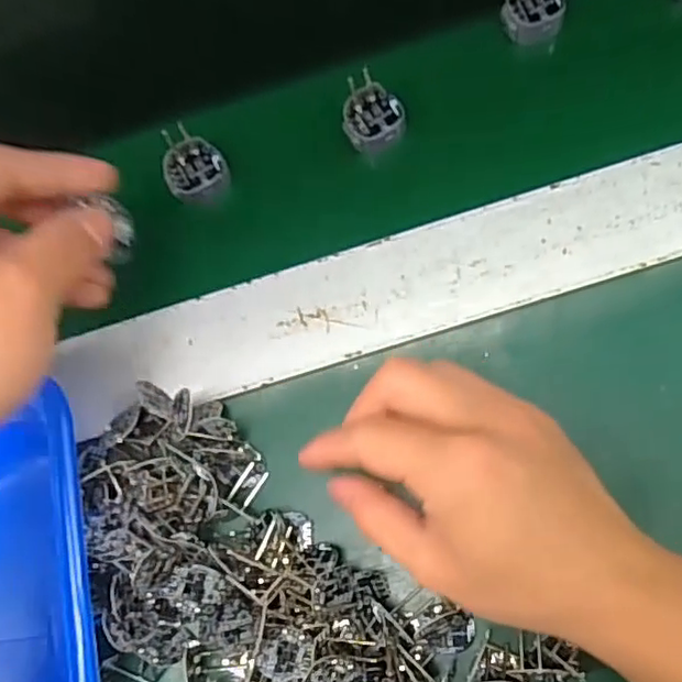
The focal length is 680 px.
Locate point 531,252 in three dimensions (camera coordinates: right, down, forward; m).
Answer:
(0.088, -0.038, 0.320)

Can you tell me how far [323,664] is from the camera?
0.846 feet

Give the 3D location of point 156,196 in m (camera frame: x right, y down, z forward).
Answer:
(-0.085, -0.062, 0.362)

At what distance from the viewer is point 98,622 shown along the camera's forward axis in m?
0.289

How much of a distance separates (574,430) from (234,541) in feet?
0.533

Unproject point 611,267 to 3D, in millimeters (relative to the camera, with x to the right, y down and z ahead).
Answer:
(123, -31, 310)

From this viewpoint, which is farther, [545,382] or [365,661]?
[545,382]

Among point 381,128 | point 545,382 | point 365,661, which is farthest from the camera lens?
point 381,128

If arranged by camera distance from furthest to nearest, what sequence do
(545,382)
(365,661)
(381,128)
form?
(381,128) > (545,382) > (365,661)

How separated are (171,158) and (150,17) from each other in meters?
0.209

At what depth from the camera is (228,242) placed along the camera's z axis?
0.380m

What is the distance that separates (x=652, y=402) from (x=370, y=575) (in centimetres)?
14.9

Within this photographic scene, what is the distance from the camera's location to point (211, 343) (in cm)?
33.9

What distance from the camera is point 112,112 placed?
0.562 metres

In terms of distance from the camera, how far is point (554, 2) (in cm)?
35.1

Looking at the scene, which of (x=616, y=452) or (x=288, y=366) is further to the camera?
(x=288, y=366)

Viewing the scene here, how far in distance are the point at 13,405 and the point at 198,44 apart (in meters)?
0.379

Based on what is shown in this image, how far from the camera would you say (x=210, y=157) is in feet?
1.208

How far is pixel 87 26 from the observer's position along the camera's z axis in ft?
1.768

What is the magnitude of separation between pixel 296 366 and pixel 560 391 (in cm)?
12.3

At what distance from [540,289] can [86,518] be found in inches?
8.96

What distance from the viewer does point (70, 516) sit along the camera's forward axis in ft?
0.985

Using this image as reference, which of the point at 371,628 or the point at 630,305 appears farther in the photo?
the point at 630,305
